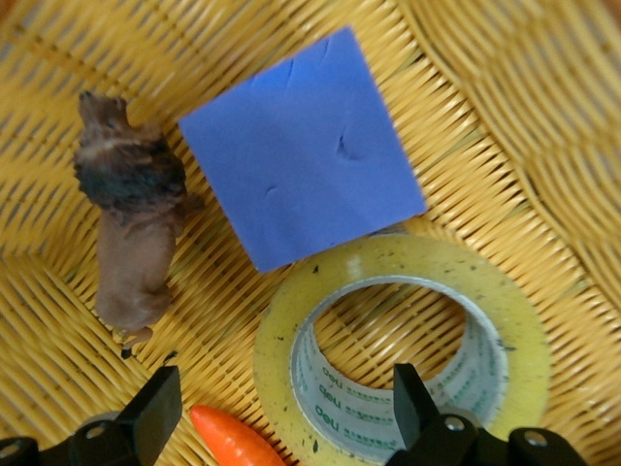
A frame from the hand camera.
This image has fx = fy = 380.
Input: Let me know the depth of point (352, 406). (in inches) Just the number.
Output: 7.0
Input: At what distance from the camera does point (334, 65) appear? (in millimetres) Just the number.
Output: 105
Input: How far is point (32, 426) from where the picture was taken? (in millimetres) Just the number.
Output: 166
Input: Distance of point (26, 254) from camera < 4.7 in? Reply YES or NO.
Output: NO
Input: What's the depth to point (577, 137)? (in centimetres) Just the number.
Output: 12.8
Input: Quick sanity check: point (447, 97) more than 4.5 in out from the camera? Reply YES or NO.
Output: YES
